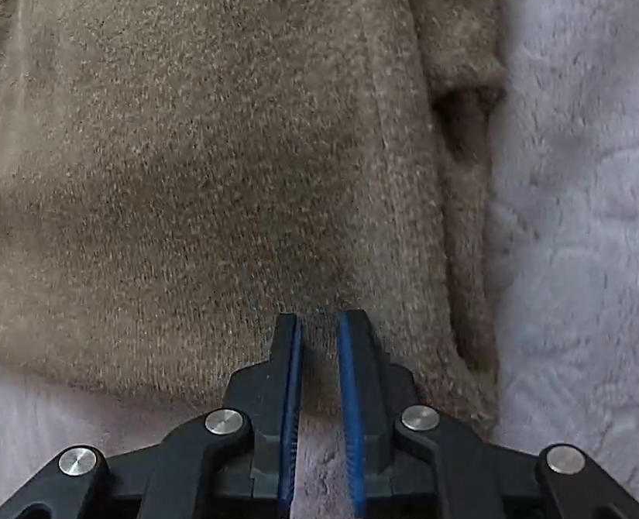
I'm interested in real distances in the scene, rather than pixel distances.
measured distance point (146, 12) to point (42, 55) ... 6.8 cm
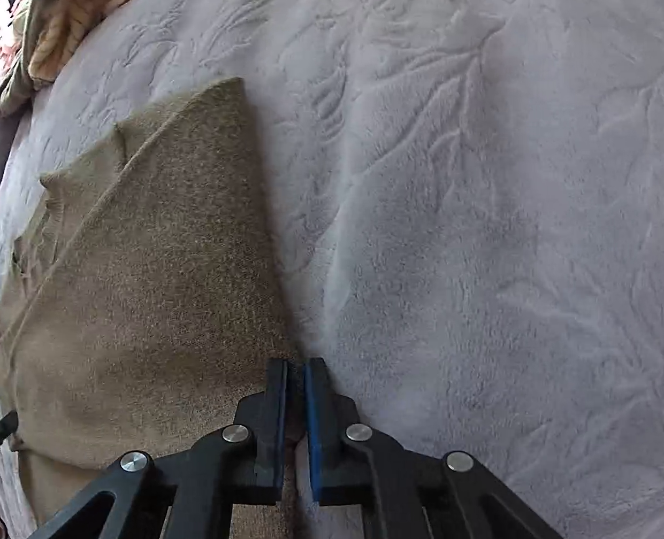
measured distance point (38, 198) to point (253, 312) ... 28.2 cm
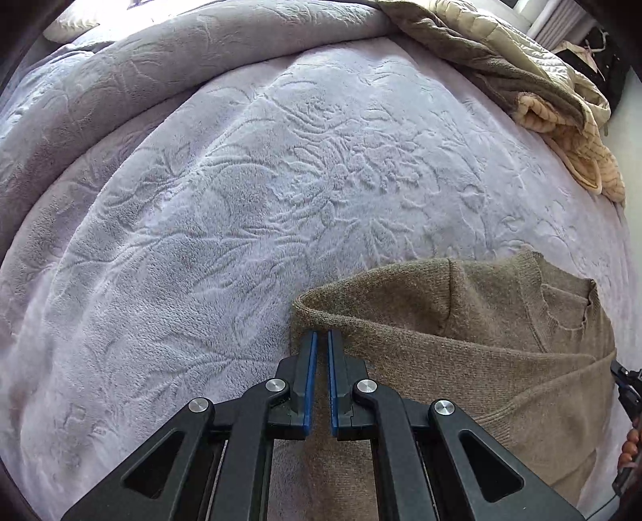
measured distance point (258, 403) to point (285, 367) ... 2.5 cm
